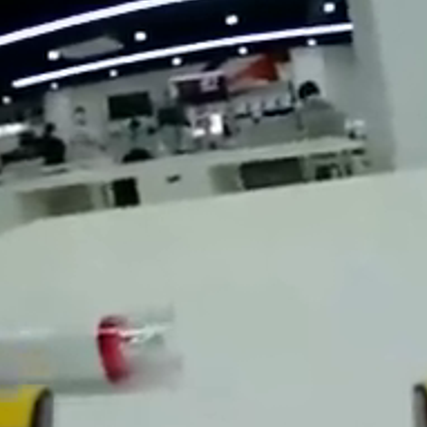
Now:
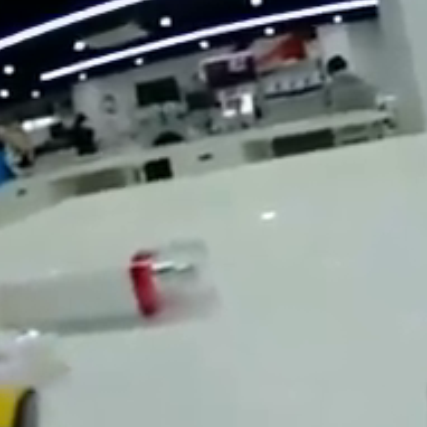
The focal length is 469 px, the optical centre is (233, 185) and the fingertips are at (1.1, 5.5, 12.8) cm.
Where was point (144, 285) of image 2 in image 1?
[111, 351]
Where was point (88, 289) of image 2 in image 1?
[55, 353]
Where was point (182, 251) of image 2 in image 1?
[150, 321]
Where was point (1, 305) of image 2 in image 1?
out of view
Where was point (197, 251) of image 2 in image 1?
[165, 320]
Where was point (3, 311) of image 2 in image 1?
out of view
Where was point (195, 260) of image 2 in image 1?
[162, 329]
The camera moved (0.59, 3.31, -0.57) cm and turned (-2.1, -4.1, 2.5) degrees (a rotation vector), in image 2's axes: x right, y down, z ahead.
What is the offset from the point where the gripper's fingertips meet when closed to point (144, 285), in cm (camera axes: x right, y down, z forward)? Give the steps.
In image 1: (111, 351)
Lens distortion: too large to triangulate
Estimated depth ≈ 28.5 cm
Right of the camera ≈ -5.6 cm
Down from the camera ≈ 6.2 cm
Offset = (right, down, depth) - fingertips = (-5.6, 6.2, 28.5) - (1.1, 5.5, 12.8) = (-6.7, 0.7, 15.7) cm
Between the fingers? no
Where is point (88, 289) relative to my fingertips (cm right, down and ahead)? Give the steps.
In image 1: (55, 353)
Lens distortion: too large to triangulate
Estimated depth ≈ 28.9 cm
Right of the camera ≈ -9.4 cm
Down from the camera ≈ 6.8 cm
Offset = (right, down, depth) - fingertips = (-9.4, 6.8, 28.9) - (1.1, 5.5, 12.8) = (-10.5, 1.3, 16.1) cm
Between the fingers? no
